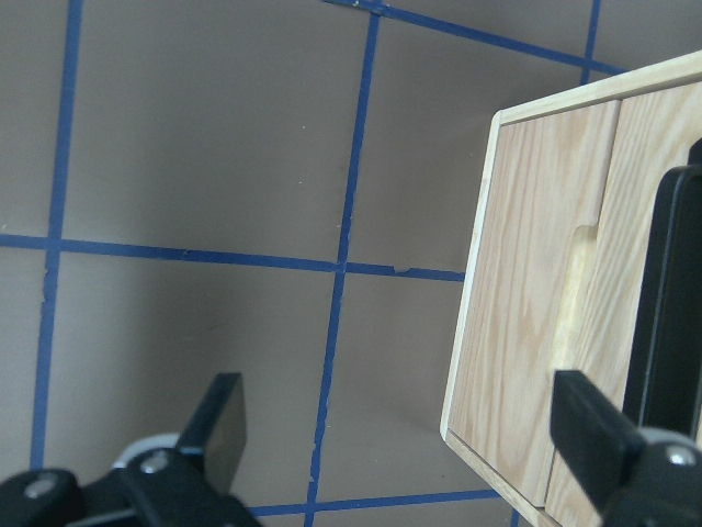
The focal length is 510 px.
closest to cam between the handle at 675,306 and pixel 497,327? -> handle at 675,306
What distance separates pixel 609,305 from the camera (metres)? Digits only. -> 0.34
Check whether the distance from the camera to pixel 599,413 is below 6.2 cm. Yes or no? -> No.
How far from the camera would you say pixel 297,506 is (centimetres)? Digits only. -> 50
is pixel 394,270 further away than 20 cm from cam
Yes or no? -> Yes.
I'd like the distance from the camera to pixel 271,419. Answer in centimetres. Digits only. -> 48
